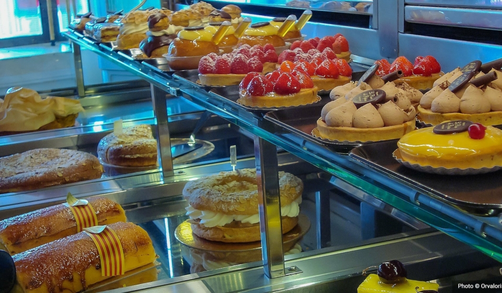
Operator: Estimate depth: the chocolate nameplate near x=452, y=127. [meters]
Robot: Around 0.803 meters
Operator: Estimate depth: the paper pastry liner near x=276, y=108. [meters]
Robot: Around 1.030 meters
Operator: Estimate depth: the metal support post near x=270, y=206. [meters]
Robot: Around 1.102 meters
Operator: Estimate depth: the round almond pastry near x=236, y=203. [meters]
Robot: Around 1.244 meters
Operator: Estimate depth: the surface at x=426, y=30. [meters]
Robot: Around 1.255 meters
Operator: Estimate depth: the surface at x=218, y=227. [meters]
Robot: Around 1.262 meters
